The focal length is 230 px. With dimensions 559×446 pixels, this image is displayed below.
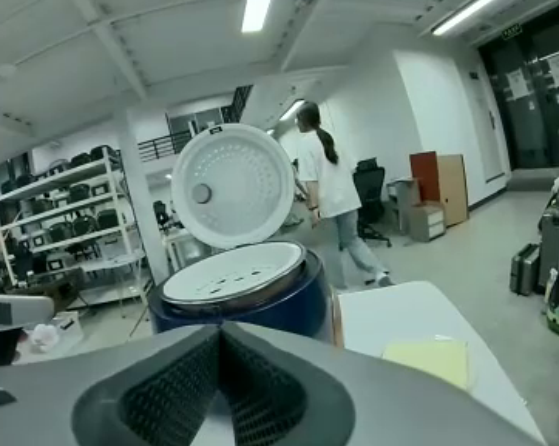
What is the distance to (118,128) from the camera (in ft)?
8.34

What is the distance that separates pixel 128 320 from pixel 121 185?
1.75m

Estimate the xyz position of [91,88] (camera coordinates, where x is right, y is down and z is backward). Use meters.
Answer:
(-2.313, -1.738, -2.065)

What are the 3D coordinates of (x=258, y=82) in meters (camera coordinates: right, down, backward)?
(-0.239, -2.127, -3.198)

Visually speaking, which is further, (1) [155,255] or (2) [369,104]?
(2) [369,104]

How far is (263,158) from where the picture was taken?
0.48m

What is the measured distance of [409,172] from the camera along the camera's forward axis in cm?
311.5

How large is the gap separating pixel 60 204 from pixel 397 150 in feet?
15.45

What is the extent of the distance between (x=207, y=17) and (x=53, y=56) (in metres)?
1.64

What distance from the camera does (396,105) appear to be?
293.2cm

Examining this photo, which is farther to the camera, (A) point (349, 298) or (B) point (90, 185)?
(B) point (90, 185)

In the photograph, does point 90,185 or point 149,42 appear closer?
point 149,42

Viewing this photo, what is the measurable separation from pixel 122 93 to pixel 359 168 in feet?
11.40

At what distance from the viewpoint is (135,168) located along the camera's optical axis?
2698 mm

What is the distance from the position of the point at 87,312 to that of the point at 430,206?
4.46 metres

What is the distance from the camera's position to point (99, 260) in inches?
94.38

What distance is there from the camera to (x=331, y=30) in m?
2.60

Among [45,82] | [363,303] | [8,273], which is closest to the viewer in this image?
[363,303]

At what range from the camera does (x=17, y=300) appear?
109 millimetres

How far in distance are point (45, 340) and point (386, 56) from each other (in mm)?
5129

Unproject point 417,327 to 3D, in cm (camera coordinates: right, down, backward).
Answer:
(28.4, 20.9, -44.2)

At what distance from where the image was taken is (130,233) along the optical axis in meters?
2.61

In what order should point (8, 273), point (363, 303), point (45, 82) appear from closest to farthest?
point (363, 303) → point (45, 82) → point (8, 273)
